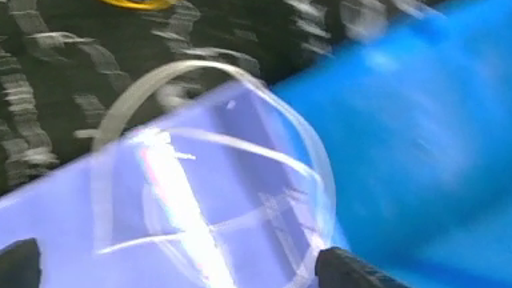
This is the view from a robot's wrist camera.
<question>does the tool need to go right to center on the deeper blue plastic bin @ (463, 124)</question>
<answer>Yes.</answer>
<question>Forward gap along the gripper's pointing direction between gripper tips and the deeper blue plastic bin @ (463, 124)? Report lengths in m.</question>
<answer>0.177</answer>
